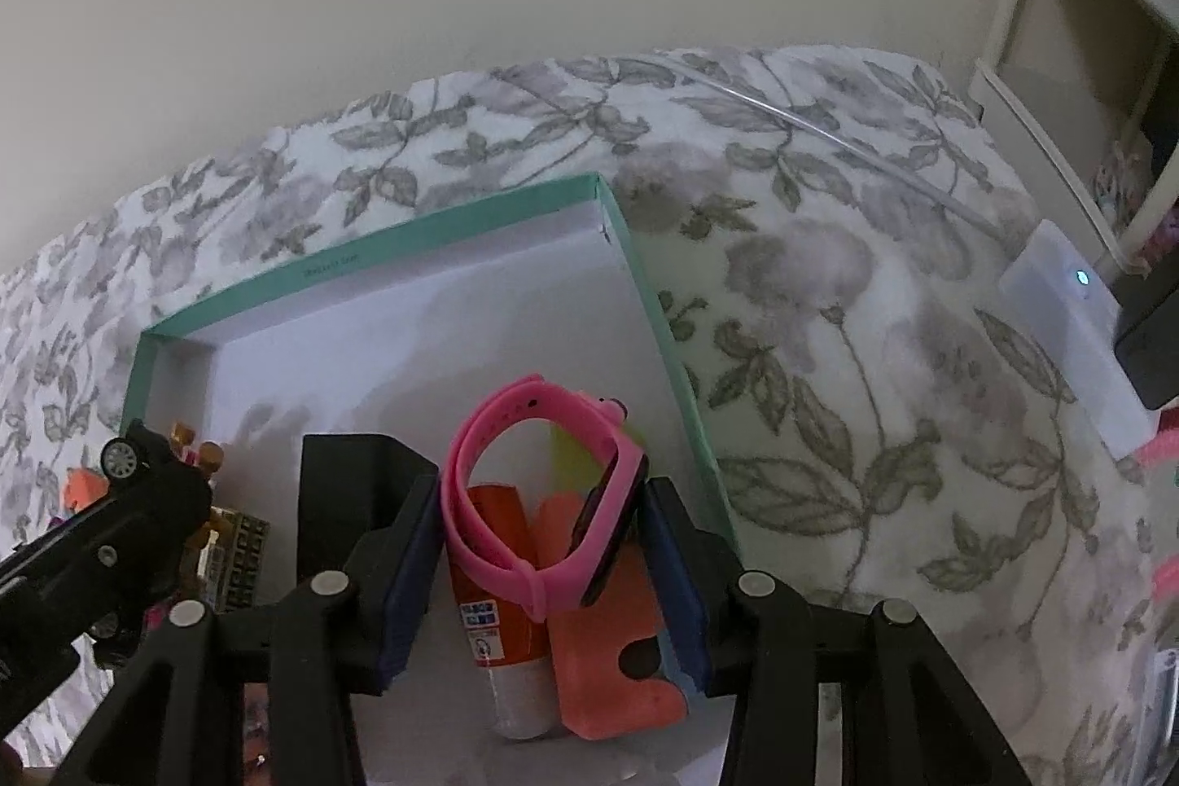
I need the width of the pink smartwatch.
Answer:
roughly 4.5 centimetres
